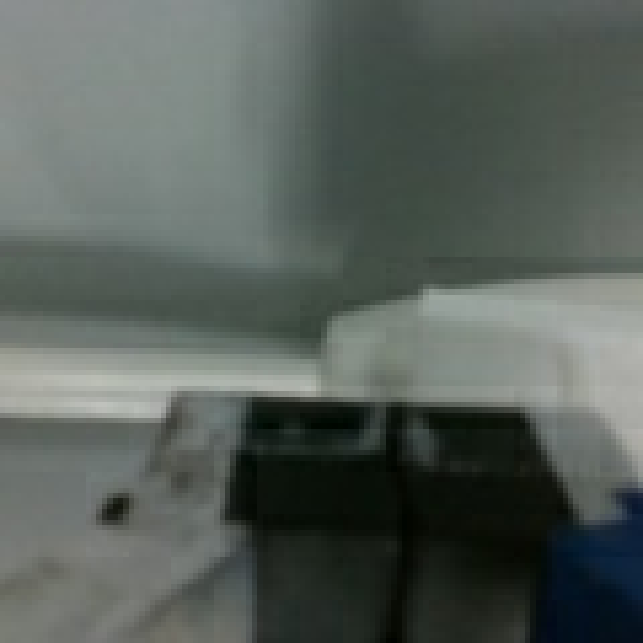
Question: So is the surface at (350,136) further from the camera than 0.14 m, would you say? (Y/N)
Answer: N.

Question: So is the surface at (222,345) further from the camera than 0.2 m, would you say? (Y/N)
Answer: N.

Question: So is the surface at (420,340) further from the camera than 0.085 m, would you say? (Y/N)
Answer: N.

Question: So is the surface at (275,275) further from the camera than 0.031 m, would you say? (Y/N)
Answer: Y.

